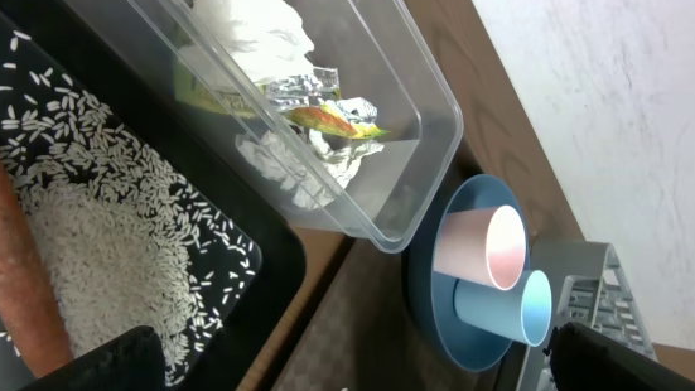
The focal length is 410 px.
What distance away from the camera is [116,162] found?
234 mm

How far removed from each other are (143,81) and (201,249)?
0.108 meters

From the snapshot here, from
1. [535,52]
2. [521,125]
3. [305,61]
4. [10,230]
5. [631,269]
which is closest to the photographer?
[10,230]

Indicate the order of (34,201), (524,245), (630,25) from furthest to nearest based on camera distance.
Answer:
1. (630,25)
2. (524,245)
3. (34,201)

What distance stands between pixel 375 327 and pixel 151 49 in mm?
283

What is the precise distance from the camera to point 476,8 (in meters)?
0.523

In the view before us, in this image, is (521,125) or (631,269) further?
(631,269)

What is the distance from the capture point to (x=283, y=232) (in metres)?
0.283

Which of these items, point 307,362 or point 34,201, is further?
point 307,362

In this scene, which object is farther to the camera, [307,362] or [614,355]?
[307,362]

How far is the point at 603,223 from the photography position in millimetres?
737

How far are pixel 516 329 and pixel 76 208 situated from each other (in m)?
0.376

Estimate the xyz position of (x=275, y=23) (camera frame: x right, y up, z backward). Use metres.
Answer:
(-0.047, 0.113, -0.271)

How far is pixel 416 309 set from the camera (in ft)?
1.269

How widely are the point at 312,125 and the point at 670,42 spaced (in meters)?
0.441

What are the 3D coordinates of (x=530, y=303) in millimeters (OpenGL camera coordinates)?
(194, -115, -429)

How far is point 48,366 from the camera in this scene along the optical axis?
0.655 feet

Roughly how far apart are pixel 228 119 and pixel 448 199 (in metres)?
0.234

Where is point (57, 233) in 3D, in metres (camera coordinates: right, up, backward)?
(-0.150, -0.020, -0.213)

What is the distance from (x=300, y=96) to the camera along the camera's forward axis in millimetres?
265

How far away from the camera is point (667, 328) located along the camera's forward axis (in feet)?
2.979

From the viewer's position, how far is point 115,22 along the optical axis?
21.5cm

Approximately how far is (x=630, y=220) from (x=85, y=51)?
799mm
